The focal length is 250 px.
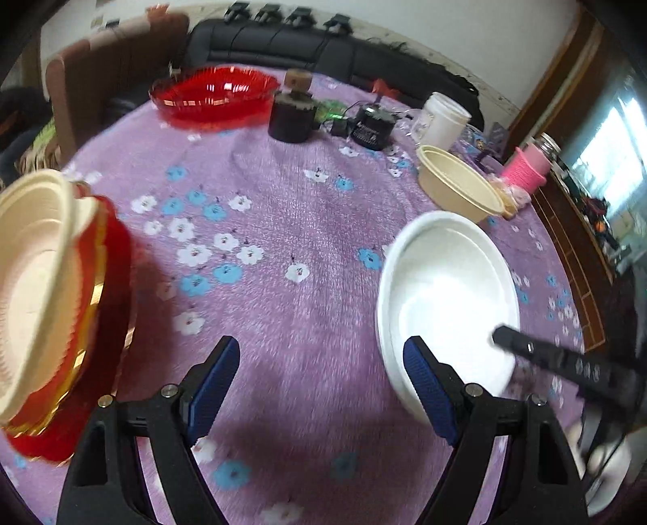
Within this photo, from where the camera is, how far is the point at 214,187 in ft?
0.689

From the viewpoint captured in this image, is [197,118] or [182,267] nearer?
[182,267]

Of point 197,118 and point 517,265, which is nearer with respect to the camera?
point 197,118

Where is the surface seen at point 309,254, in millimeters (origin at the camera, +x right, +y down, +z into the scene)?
(-10, -14, 202)

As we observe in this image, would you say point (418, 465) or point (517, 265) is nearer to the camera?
point (418, 465)

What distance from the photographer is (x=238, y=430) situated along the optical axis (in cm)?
12.3

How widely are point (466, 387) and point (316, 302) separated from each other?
12.6 cm

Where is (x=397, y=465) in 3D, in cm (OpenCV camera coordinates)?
(5.4, 13.9, 13.1)

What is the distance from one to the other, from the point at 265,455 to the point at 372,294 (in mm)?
146

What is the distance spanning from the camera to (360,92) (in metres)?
0.443

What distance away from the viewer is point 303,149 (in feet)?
0.913

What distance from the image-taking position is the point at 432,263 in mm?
181

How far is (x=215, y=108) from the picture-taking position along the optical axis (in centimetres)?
23.9

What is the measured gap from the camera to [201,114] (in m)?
0.243

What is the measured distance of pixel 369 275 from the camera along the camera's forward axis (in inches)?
8.23

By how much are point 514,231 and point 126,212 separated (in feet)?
1.831

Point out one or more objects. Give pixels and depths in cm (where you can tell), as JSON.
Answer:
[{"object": "white tub", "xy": [441, 121], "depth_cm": 33.0}, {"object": "white bowl", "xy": [445, 283], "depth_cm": 18.7}, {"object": "cream bowl", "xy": [32, 291]}, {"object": "dark jar", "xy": [291, 117], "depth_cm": 25.3}, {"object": "red bowl", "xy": [214, 93], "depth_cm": 31.3}, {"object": "pink cup", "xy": [526, 170]}]

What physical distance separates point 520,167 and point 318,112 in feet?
1.316
